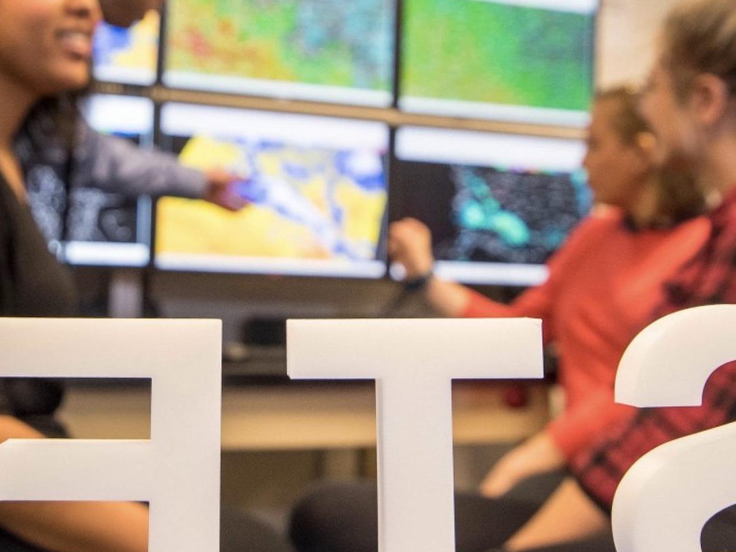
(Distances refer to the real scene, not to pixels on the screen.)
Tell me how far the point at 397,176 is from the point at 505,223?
0.39 metres

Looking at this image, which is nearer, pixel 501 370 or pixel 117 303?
pixel 501 370

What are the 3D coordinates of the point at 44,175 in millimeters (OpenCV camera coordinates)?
(-840, -263, 2320)

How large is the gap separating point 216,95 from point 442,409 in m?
2.14

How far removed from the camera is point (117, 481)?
0.57 metres

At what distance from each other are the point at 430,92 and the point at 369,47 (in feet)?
0.80

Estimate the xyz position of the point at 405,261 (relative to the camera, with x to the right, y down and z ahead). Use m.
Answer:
(0.10, -0.04, 2.64)

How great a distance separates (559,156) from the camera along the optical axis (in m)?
3.08

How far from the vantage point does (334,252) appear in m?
2.72

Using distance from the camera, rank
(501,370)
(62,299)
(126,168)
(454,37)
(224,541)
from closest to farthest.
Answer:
(501,370)
(62,299)
(224,541)
(126,168)
(454,37)

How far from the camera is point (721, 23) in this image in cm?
152

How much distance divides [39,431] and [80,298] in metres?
1.43

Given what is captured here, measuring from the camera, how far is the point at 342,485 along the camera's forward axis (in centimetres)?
171

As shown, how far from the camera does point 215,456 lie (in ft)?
1.94

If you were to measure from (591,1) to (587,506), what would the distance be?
227 centimetres

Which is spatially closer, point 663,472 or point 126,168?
point 663,472

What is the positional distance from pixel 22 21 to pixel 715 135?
3.51 feet

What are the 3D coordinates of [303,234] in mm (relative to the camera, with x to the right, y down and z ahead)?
(-191, -119, 2679)

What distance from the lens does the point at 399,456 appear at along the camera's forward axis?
0.61 m

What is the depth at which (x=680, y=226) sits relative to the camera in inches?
76.6

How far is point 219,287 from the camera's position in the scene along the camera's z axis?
267 centimetres

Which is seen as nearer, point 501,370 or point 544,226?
point 501,370

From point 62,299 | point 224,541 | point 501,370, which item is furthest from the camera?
point 224,541
